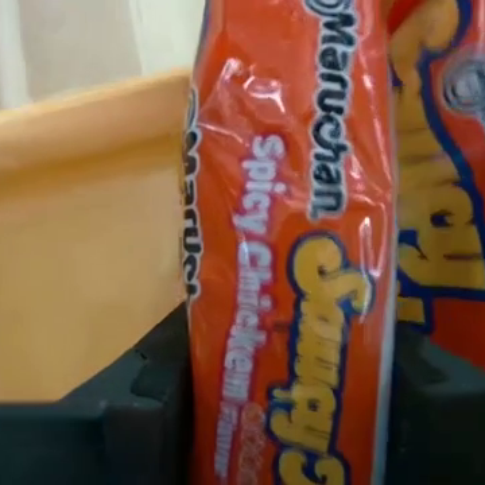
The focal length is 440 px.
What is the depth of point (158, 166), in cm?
16.6
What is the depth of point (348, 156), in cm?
6.6
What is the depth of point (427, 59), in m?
0.092
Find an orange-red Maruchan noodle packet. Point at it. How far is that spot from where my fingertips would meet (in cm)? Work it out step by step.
Where the fingertips would meet: pixel (255, 316), depth ≈ 10.9 cm
Orange-red Maruchan noodle packet: pixel (290, 231), depth ≈ 6.6 cm
Ahead = object depth − fingertip depth = 6.6 − 10.9 = -4.3 cm
Right of the fingertips ≈ 0.1 cm
Down from the fingertips ≈ -2.0 cm
Straight-line distance = √(ahead² + right² + down²) = √((-4.3)² + 0.1² + (-2.0)²) = 4.7 cm
